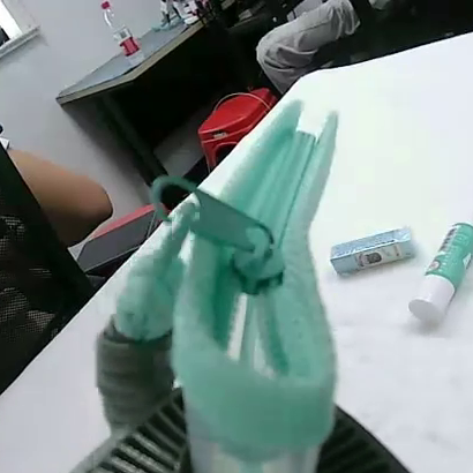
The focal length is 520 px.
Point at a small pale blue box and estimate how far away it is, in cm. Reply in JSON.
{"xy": [372, 250], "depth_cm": 34.4}
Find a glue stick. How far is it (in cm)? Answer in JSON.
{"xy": [448, 270], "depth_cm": 29.9}
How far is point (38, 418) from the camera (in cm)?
40.1
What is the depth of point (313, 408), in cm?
9.4
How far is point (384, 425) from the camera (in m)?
0.25
